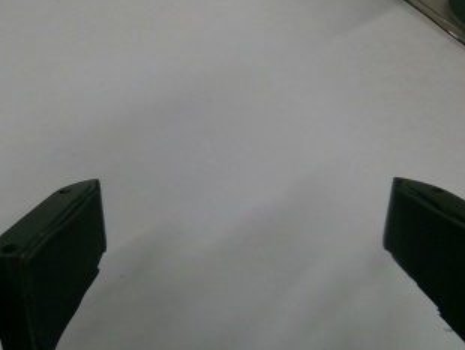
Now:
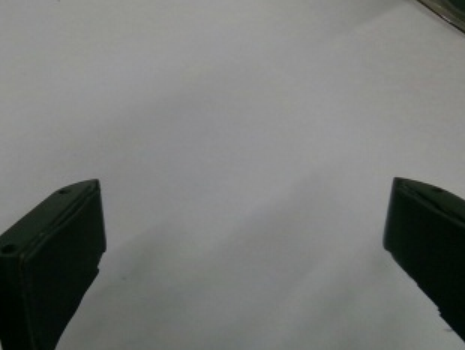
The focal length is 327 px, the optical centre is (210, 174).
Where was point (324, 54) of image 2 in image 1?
[322, 56]
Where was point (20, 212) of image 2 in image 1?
[19, 211]
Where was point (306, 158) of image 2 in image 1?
[304, 158]
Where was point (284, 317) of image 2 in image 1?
[282, 316]
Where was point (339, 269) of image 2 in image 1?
[337, 268]
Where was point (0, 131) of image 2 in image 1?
[0, 131]
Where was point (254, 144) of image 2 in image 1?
[252, 145]
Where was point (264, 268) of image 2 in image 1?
[262, 267]
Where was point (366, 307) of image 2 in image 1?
[364, 305]
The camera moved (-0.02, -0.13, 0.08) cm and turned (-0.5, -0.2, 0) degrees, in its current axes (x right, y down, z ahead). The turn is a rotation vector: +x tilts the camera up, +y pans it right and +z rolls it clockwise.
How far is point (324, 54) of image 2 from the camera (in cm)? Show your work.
Match in image 1: (322, 56)
Lens distortion: small
With the camera's turn undone = (322, 56) rotated by (0.5, 0.2, 0) degrees = (324, 53)
Disparity in y = 53 - 54 = -1 px, too small to triangulate
Depth by eye ~ 17.3 cm
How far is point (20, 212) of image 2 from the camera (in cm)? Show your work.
Match in image 1: (19, 211)
Lens distortion: small
With the camera's turn undone = (19, 211) rotated by (0.5, 0.2, 0) degrees = (21, 208)
Disparity in y = 208 - 212 = -4 px, too small to triangulate
Depth by eye ~ 12.7 cm
